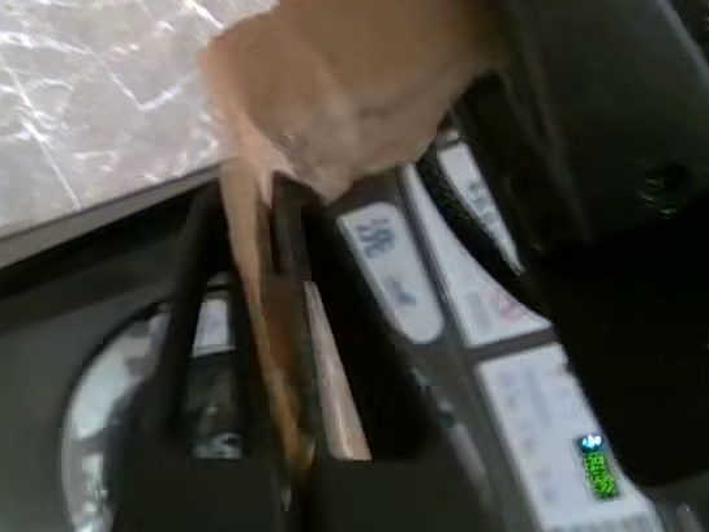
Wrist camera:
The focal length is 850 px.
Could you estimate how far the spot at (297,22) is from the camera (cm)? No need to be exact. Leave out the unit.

11

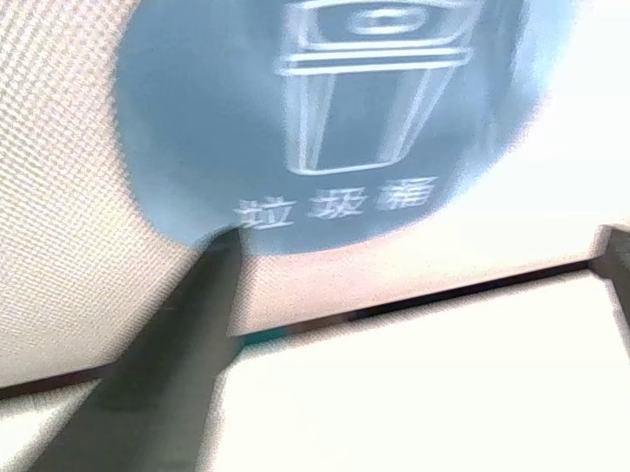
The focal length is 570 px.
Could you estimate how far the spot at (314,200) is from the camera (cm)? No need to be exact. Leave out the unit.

15

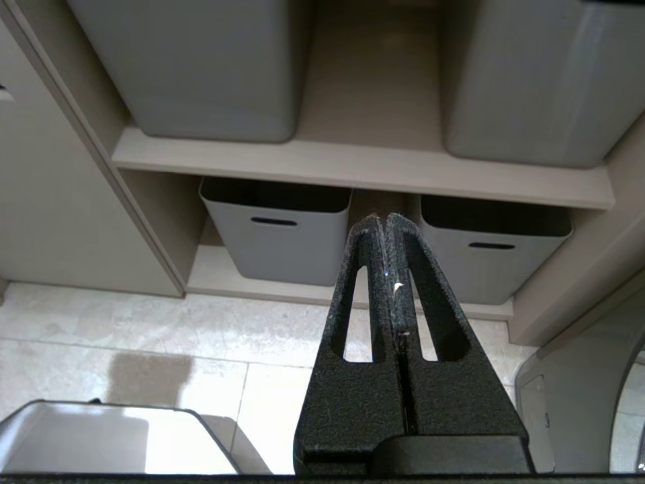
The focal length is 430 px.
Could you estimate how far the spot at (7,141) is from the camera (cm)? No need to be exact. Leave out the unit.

61

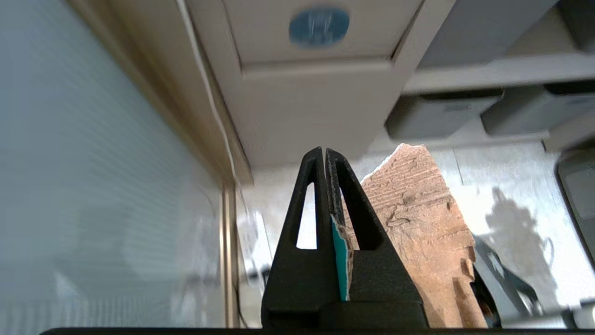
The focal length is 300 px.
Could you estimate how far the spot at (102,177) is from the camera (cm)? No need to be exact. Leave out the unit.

34

